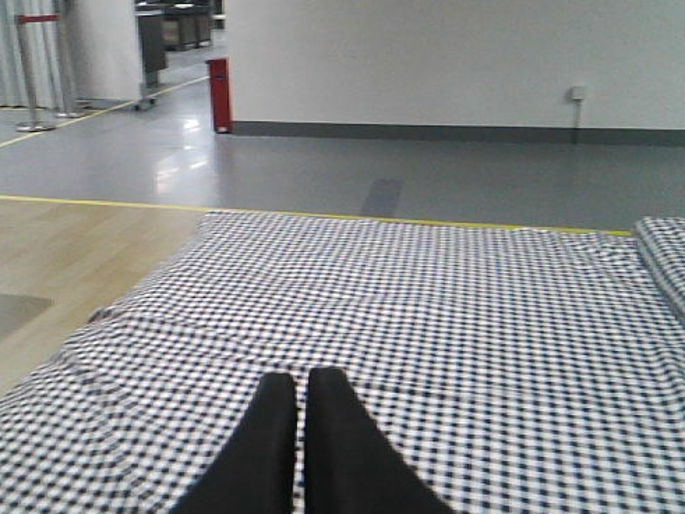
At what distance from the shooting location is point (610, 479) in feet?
2.656

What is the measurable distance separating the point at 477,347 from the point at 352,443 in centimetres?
103.5

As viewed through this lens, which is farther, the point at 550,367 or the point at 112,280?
the point at 112,280

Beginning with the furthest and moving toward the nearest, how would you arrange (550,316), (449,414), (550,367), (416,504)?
(550,316) > (550,367) > (449,414) > (416,504)

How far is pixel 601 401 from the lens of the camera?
37.79 inches

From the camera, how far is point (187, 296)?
1.276 meters

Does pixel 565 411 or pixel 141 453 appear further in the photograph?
pixel 565 411

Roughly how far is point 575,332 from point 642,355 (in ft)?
0.348

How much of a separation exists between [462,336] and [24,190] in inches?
132.83

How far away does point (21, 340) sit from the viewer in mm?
2157

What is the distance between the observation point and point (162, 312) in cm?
120.1

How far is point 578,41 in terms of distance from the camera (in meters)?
4.581

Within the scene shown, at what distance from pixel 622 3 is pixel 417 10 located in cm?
126.3

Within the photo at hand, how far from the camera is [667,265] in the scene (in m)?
1.319

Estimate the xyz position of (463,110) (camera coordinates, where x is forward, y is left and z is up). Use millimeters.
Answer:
(4877, -843, 1021)

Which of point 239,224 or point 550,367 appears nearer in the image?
point 550,367

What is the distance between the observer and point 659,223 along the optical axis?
1.489 meters

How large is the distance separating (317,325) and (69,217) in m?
2.525

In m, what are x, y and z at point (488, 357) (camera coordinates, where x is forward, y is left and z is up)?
(1.074, -0.222, -0.153)

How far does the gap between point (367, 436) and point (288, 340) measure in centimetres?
102.7

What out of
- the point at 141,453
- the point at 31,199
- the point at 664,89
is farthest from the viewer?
the point at 664,89

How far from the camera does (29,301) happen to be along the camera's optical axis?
2.434 metres

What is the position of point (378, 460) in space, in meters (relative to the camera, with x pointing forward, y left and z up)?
(0.088, -0.004, -0.026)
